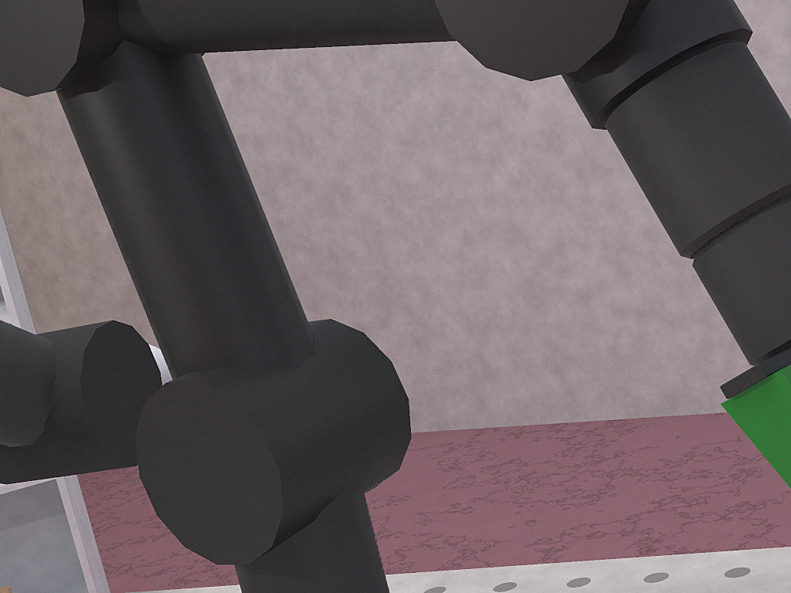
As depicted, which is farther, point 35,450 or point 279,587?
point 35,450

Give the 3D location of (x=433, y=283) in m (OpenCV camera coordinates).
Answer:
(0.104, -0.035, 4.286)

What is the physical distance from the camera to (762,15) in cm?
357.9

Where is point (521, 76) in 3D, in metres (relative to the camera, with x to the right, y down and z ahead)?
(0.053, -0.092, 0.658)

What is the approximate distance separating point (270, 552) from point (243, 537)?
0.079ft

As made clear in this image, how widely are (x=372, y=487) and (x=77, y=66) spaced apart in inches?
10.86

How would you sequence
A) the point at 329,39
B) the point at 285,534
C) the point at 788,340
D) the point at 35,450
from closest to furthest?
1. the point at 788,340
2. the point at 329,39
3. the point at 285,534
4. the point at 35,450

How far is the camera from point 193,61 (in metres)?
0.816

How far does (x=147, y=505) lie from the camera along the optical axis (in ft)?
14.399

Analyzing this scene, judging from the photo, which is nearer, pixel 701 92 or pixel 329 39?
pixel 701 92

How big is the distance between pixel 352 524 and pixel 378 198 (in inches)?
138.23

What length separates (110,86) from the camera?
2.606 ft

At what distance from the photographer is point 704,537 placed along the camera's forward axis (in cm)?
308.6

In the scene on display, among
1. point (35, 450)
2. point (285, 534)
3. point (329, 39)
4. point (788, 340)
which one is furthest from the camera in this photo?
point (35, 450)

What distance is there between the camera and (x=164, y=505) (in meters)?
0.825

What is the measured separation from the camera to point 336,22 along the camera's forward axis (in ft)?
2.378

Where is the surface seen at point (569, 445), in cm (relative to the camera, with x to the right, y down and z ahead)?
(43.5, 37.3, 394.5)

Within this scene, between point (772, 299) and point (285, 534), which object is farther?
point (285, 534)

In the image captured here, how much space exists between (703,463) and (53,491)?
68.73 inches

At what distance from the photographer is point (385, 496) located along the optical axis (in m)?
3.899

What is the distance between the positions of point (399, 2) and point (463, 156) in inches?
135.34

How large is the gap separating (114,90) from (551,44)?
25.3cm

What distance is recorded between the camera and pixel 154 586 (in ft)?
11.940
